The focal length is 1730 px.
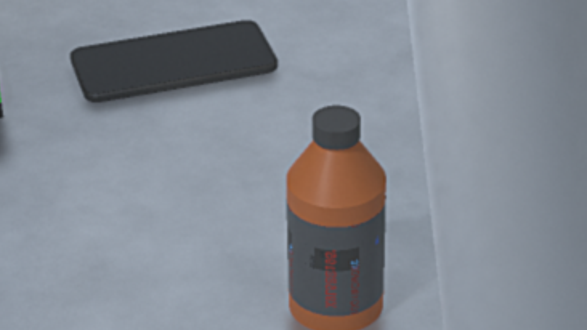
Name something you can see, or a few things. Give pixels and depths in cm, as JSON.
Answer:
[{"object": "bottle", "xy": [336, 226], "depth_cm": 106.4}, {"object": "phone", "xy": [172, 60], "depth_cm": 137.4}]

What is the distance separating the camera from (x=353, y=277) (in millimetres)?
1089

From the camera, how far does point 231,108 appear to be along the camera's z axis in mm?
1332

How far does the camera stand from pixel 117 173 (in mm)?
1263

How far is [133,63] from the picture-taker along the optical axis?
4.497ft

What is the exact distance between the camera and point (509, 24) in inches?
20.94

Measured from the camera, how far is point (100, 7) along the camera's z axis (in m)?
1.459

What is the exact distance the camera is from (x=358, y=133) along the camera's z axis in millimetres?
1053

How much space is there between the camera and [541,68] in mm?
544
